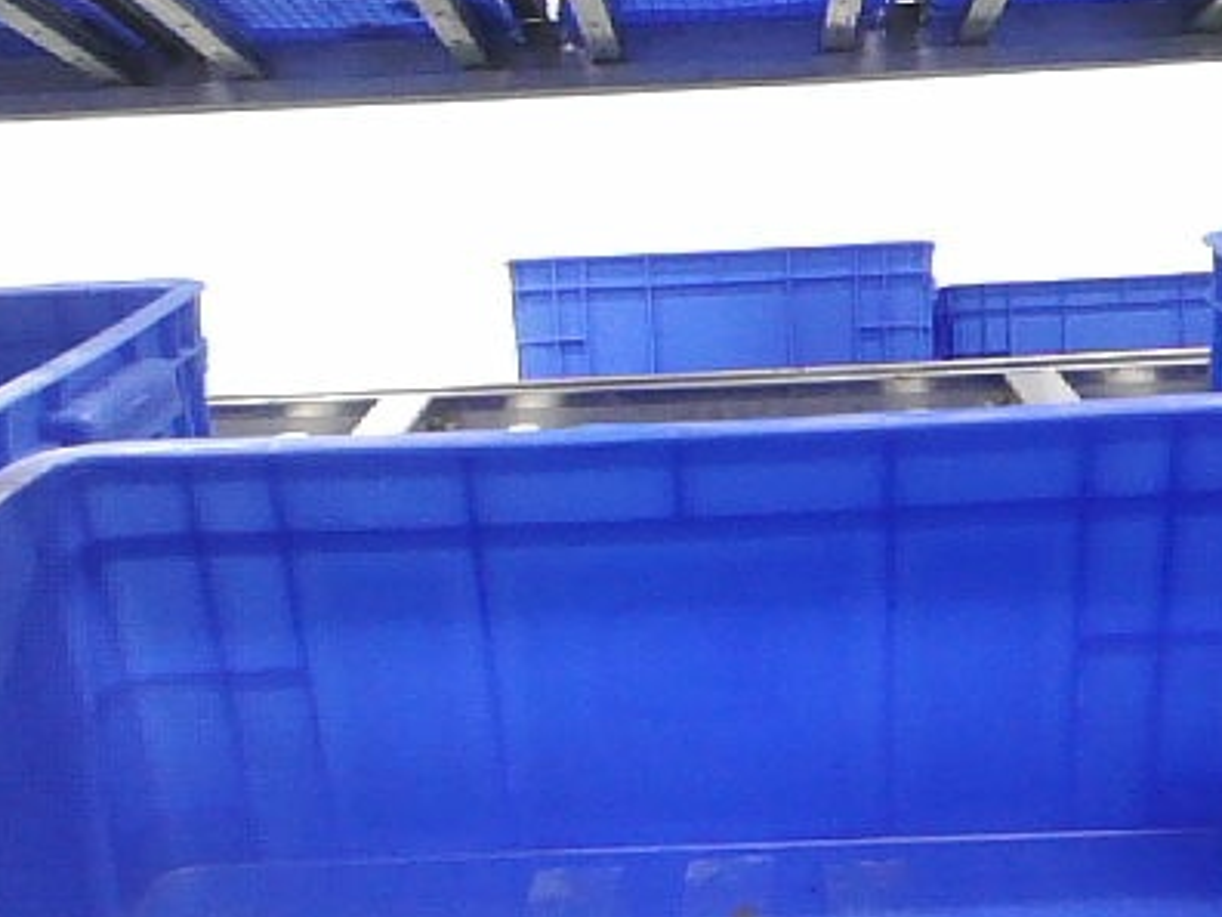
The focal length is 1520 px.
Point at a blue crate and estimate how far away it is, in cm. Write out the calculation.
Pixel: (763, 307)
Opposite edges: (515, 319), (931, 302)
Apparent size = √((931 - 515)² + (319 - 302)²) = 416 px
Physical size ≈ 42.4 cm
Distance = focal length · physical size / apparent size = 1520 · 42.4 / 416 = 154.9 cm
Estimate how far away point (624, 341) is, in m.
1.556
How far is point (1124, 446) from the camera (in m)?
0.501
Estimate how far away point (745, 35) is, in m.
2.083
